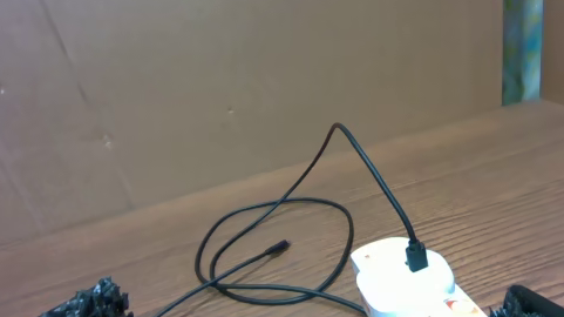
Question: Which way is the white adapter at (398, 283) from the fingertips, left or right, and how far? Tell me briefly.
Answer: Best guess: 57 millimeters right.

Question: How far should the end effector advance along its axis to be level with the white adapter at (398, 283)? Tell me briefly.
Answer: Close to 142 millimeters.

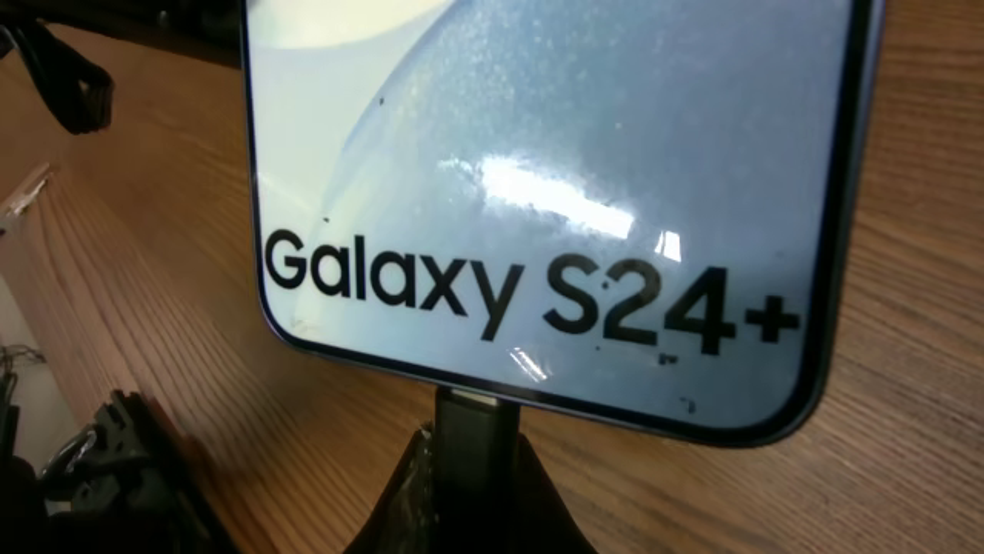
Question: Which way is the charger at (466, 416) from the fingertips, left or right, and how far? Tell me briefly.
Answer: Best guess: 3 millimeters left.

